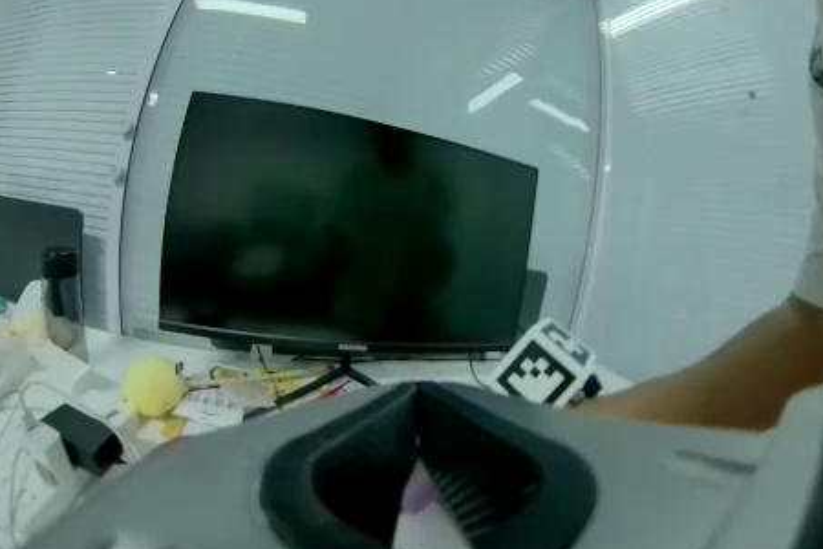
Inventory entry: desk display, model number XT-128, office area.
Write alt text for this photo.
A gripper points toward a cluttered white desk with a dark screen in front of a glass partition.
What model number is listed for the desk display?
The listed model number is XT-128.
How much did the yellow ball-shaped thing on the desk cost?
Can't tell from the photo.
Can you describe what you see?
Beyond my gripper is a white desk with a large switched-off screen, a white cube with black square patterns, a yellow round object, cables and other clutter, with someone's arm reaching in from the right.
In this picture, how far from the camera is the monitor @ [350, 222]? Round it.
42 cm
will need to grip the monitor @ [350, 222], how wide is it
Round it.
39 cm
